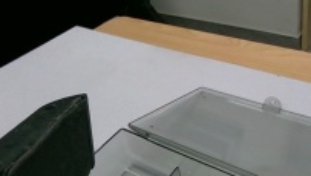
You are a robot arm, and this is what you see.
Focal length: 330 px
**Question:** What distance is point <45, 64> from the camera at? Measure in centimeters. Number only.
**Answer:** 54.3

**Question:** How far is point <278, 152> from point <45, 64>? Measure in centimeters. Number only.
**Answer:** 38.6

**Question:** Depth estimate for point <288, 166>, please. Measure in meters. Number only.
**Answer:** 0.276

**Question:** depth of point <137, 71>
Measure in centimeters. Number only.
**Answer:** 46.9

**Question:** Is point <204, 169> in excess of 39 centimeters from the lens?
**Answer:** No.

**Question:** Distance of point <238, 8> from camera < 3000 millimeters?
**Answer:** Yes.

